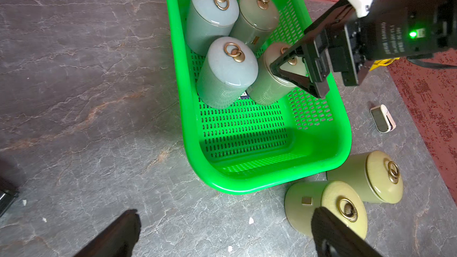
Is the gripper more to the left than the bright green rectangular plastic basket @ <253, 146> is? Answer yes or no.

yes

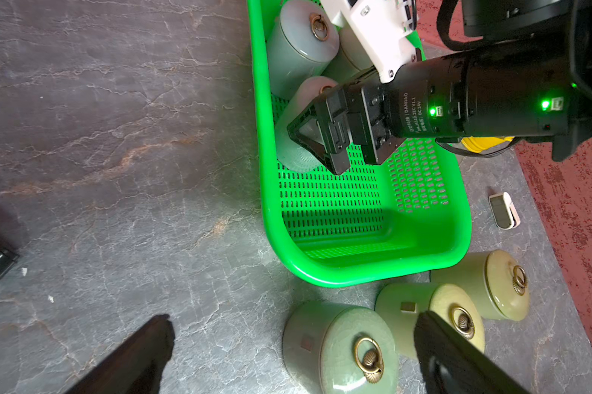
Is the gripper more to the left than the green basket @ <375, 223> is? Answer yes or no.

yes

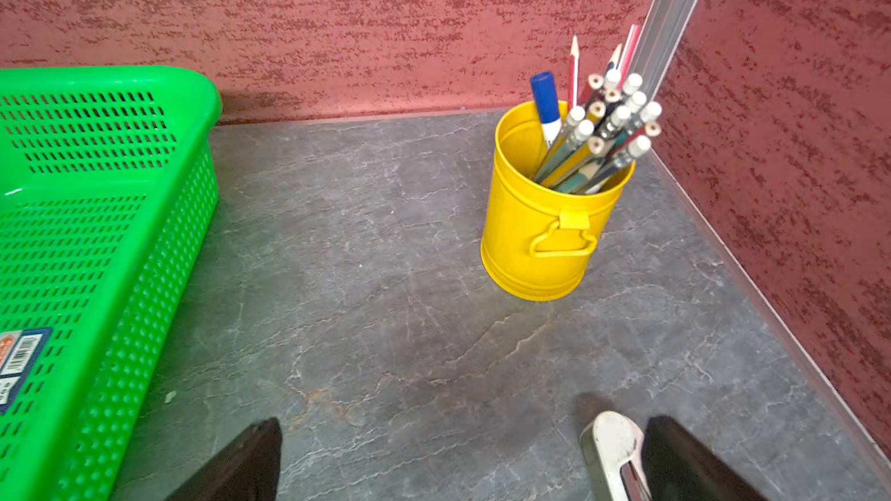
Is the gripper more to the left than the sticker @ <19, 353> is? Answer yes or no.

no

